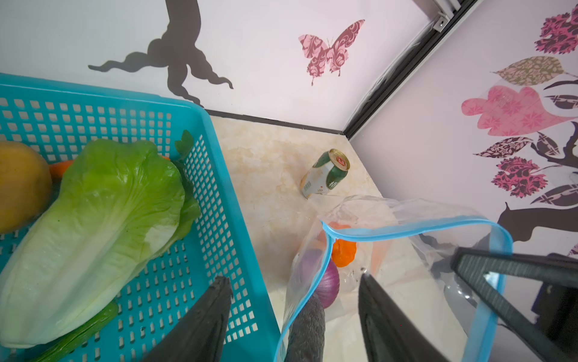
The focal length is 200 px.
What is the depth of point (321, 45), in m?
0.51
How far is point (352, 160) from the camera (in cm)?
67.9
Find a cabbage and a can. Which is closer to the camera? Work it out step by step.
Cabbage: at (109, 224), depth ≈ 19.0 cm
Can: at (330, 169), depth ≈ 40.1 cm
Comparison: 19.0 < 40.1
Closer to the camera: cabbage
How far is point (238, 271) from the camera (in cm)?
22.6
